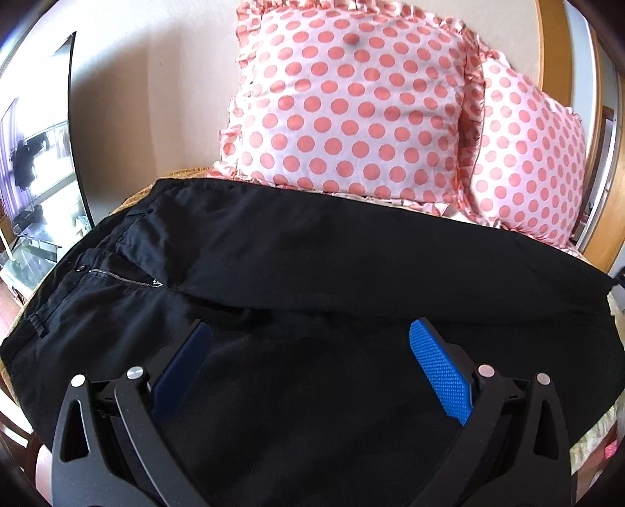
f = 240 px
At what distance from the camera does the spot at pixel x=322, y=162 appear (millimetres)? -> 377 mm.
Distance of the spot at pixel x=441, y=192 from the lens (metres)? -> 0.384 m.
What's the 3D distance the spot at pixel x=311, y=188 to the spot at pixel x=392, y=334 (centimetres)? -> 29.4 cm.
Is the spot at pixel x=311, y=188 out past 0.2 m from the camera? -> Yes.
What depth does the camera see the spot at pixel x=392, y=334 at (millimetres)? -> 181 mm.
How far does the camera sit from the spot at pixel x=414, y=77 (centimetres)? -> 30.9 cm.
